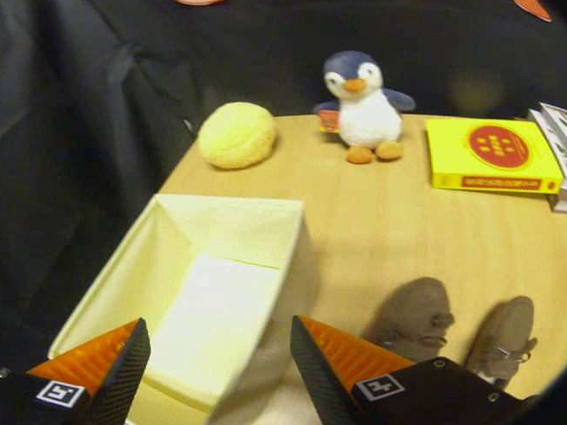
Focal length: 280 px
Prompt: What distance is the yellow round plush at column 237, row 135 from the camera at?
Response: It's about 516 mm away.

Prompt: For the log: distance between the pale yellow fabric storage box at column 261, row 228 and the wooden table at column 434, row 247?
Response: My estimate is 260 mm.

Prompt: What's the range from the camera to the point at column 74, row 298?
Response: It's about 651 mm away.

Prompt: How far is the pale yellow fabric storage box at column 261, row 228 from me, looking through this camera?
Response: 305 mm from the camera.

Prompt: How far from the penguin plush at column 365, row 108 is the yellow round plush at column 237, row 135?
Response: I'd say 246 mm.

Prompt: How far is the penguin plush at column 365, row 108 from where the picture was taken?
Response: I'd estimate 461 mm.

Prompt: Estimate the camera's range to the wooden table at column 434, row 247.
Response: Looks like 372 mm.

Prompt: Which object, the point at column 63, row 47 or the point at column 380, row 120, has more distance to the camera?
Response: That would be the point at column 63, row 47.

